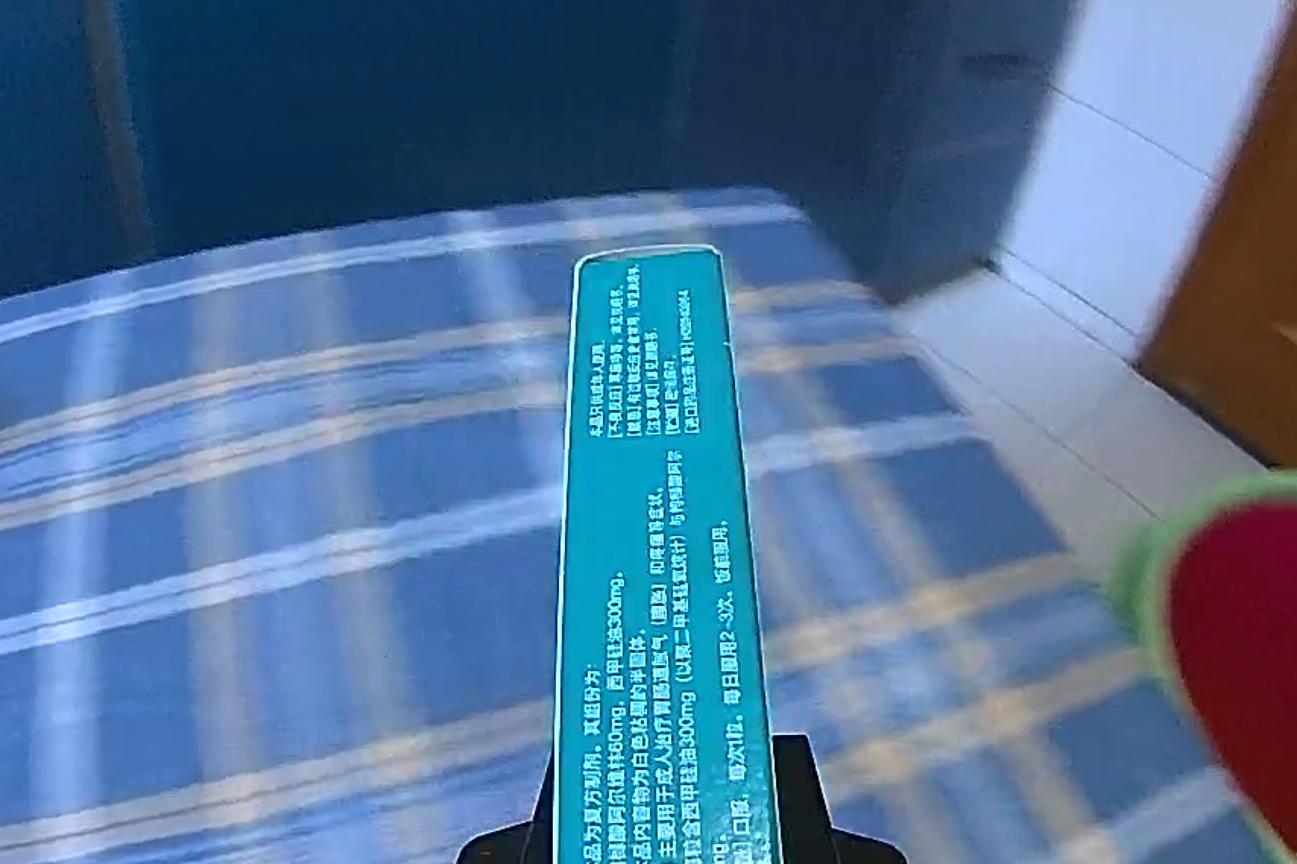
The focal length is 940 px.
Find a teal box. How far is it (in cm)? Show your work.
Position in the image: (661, 603)
Edges: (556, 625), (757, 606)
Apparent size = sqrt((757 - 556)^2 + (625 - 606)^2) = 202 px
Real size ≈ 2.0 cm
Depth = focal length * real size / apparent size = 940 * 2.0 / 202 = 9.3 cm
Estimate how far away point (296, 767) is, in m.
0.206
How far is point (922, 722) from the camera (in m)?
0.238
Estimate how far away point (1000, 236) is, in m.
1.428
